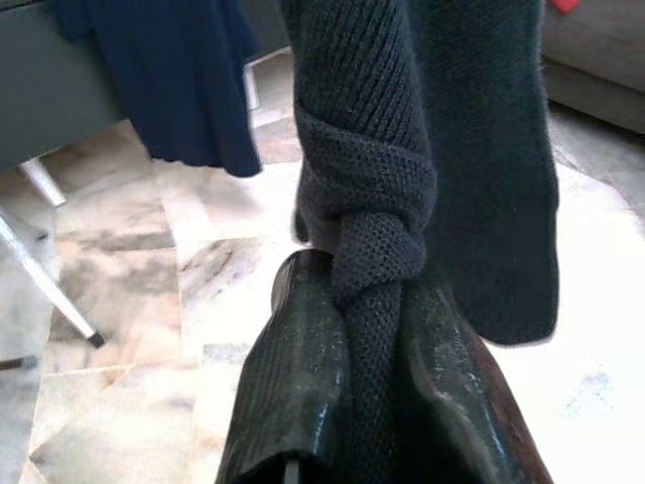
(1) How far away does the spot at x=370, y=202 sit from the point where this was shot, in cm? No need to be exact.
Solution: 7 cm.
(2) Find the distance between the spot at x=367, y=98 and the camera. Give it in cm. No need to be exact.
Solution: 7 cm.
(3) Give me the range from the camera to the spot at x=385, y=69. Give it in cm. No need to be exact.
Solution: 7 cm.
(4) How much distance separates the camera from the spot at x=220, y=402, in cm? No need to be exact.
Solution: 83 cm.
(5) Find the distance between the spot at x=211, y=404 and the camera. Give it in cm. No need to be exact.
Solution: 83 cm.
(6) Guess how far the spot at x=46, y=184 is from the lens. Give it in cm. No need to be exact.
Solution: 115 cm.
